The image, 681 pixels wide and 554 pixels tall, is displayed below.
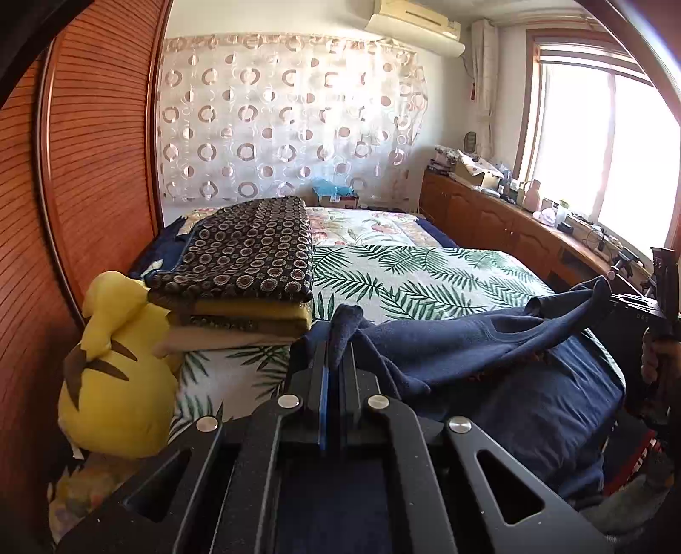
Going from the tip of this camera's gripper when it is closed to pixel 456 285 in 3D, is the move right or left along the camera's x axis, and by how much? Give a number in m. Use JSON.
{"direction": "right", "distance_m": 0.210}

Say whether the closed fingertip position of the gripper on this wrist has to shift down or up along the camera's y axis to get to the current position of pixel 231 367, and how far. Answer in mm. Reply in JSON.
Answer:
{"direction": "down", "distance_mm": 44}

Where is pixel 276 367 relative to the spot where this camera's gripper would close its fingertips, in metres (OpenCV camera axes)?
(-0.057, 0.044, 0.114)

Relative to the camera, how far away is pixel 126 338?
33.1 cm

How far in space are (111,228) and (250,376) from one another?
2.666ft

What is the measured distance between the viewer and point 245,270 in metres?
0.259

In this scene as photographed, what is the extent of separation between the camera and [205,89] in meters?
1.333

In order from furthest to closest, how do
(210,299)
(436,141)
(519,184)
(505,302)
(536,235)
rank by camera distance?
(436,141) → (519,184) → (536,235) → (505,302) → (210,299)

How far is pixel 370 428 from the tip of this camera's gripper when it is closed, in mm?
66

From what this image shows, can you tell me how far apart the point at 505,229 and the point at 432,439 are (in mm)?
1730

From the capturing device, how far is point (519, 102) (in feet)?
4.203

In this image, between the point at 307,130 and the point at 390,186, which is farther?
the point at 390,186

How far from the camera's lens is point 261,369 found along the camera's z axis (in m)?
0.240

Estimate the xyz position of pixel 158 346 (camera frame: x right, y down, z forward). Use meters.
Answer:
(-0.203, 0.069, 0.250)

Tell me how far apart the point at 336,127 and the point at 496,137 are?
1345 mm

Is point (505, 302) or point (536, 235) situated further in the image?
point (536, 235)

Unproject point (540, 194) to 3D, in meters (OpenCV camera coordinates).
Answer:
(1.359, -0.612, 1.263)

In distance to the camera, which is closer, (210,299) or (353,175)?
(210,299)

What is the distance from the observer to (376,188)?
2102 mm

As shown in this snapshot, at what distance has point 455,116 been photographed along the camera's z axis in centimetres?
184.9

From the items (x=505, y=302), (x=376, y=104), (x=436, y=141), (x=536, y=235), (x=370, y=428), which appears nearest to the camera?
(x=370, y=428)

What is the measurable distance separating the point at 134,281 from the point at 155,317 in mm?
82

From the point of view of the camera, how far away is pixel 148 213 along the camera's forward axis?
91.0cm

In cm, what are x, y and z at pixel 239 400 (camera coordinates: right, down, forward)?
(-8.4, 10.1, 20.8)

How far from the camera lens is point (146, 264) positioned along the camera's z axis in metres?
0.730

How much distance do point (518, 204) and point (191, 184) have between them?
2.433 m

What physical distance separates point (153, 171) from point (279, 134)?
1098 millimetres
